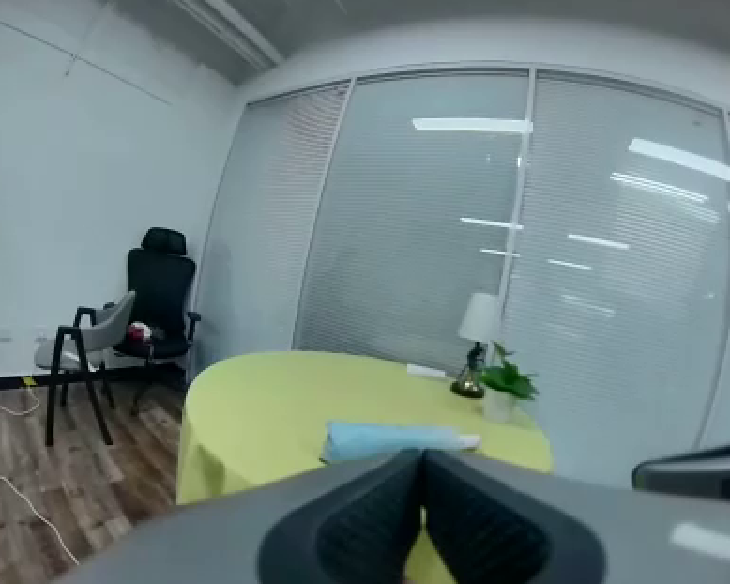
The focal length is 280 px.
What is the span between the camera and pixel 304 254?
5.469 ft

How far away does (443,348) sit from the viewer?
1.242 m

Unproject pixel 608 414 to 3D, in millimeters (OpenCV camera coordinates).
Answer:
(1020, 518, 869)

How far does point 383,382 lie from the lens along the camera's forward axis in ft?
3.113

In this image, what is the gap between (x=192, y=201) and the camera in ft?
7.004

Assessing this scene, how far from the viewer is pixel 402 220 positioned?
4.607 ft

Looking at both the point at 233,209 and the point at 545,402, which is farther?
the point at 233,209

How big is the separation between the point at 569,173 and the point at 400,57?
4.218ft

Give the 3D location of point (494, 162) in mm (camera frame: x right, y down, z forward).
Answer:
(604, -637, 1214)

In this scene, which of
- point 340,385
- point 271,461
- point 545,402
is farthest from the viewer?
point 545,402

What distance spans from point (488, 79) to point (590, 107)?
1.837ft

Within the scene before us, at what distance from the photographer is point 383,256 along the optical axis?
1.432 metres

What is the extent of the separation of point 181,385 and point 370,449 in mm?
2158

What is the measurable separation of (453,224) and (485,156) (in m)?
0.384

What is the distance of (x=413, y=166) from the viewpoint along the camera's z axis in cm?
140.9

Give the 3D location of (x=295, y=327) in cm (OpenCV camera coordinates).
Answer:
(-40.7, 20.5, 164.9)

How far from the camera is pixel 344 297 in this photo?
1.515 m

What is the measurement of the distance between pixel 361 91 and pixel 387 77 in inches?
7.30

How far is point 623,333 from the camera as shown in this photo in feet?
2.892

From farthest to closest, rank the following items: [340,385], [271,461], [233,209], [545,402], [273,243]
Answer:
[233,209] → [273,243] → [545,402] → [340,385] → [271,461]

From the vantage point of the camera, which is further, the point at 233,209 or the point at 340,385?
the point at 233,209

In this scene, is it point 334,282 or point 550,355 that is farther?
point 334,282

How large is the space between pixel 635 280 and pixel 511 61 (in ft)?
4.365
